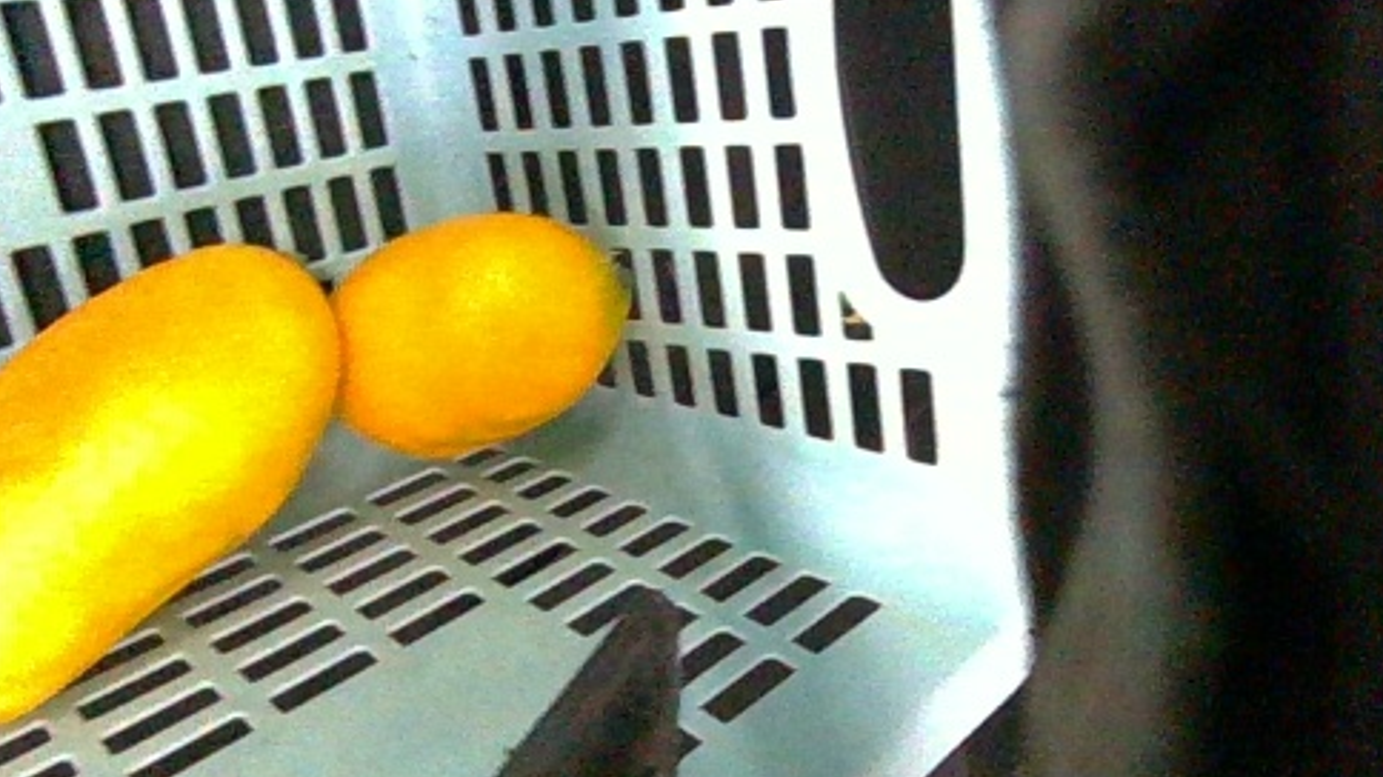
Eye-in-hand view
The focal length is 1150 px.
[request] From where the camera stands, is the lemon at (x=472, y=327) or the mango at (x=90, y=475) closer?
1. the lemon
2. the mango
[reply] 2
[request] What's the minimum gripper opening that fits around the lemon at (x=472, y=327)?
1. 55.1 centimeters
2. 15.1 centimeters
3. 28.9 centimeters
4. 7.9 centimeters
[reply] 4
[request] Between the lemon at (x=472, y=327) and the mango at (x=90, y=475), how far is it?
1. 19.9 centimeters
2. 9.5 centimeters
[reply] 2
